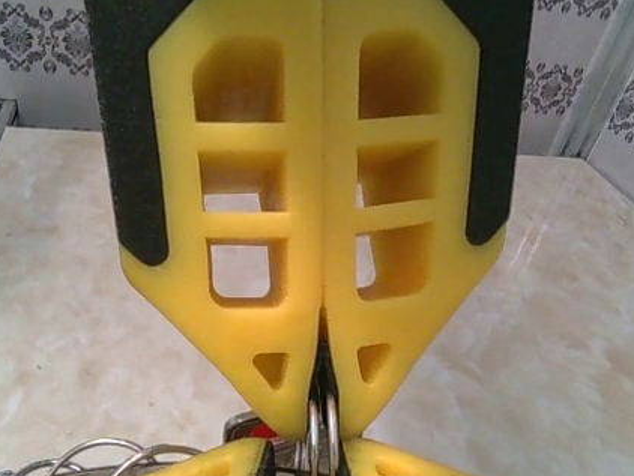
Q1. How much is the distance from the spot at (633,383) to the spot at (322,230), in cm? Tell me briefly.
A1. Measured in 3D, the distance from the spot at (633,383) to the spot at (322,230) is 46.2 cm.

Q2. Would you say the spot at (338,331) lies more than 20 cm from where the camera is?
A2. No

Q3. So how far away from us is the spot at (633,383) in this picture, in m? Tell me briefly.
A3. Measured from the camera, the spot at (633,383) is 0.453 m away.

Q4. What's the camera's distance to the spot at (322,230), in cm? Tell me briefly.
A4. The depth of the spot at (322,230) is 7.6 cm.

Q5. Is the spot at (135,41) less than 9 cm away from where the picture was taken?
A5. Yes

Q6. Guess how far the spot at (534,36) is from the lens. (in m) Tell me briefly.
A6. The spot at (534,36) appears at a camera distance of 0.747 m.

